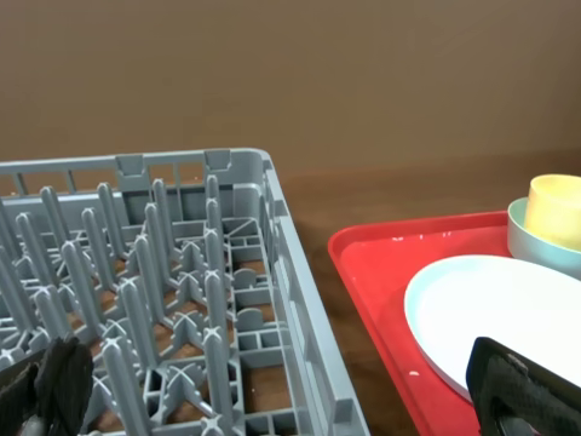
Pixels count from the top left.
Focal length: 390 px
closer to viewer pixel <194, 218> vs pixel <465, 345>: pixel <465, 345>
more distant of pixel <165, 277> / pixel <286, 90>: pixel <286, 90>
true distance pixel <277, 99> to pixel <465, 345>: 42.2 cm
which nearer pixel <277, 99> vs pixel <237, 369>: pixel <237, 369>
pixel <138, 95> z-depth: 54.7 cm
